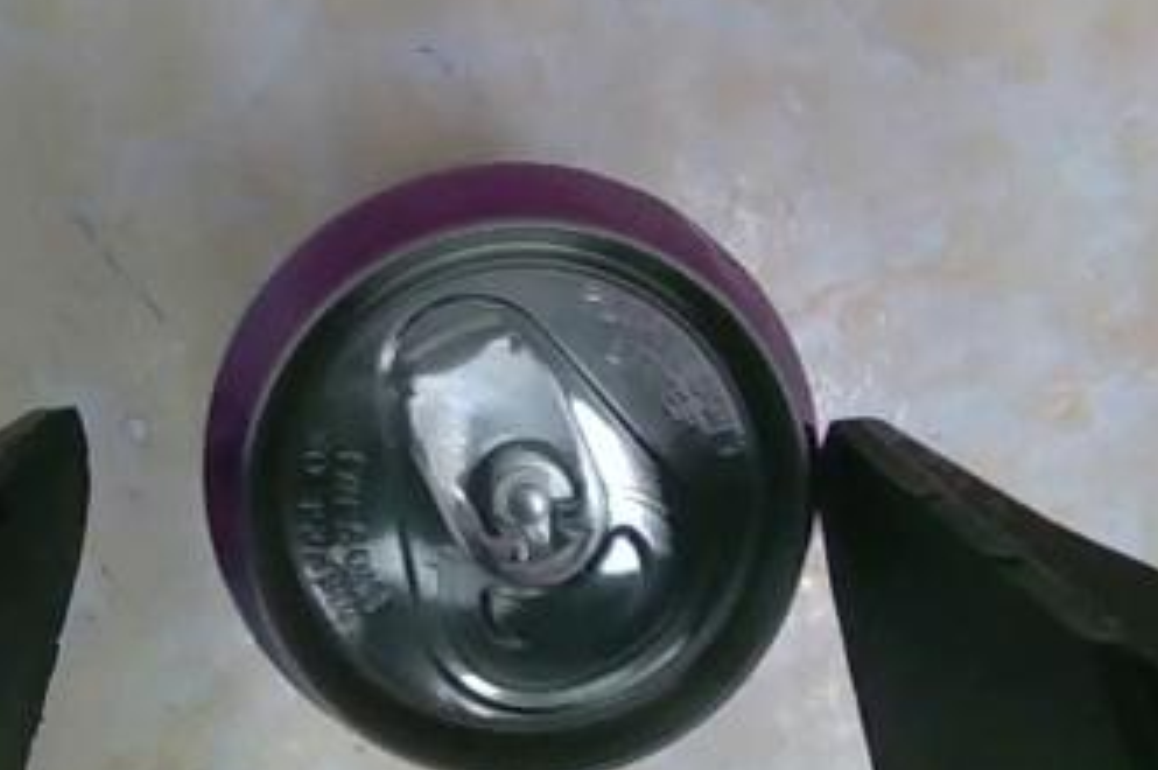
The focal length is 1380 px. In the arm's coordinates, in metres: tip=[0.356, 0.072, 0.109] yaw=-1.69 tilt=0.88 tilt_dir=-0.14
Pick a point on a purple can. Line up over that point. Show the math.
Purple can: at (512, 411)
Going straight down, the gripper lands at: (458, 449)
Gap right in the picture ≈ 0.004 m
Gap up in the picture ≈ 0.007 m
Picture right, in the arm's axes = (cos(yaw), sin(yaw)) = (cos(-1.69), sin(-1.69)) = (-0.119, -0.993)
Picture up, in the arm's axes = (-sin(yaw), cos(yaw)) = (0.993, -0.119)
Move = gap right × picture right + gap up × picture up = 0.004 × (-0.119, -0.993) + 0.007 × (0.993, -0.119) = (0.006, -0.005) m
New position = tip + move = (0.356, 0.072) + (0.006, -0.005) = (0.362, 0.067) m
Distance to move = √(0.006² + (-0.005)²) = 0.008 m
Already lined up (within 0.02 m)? 0.008 < 0.02, so yes
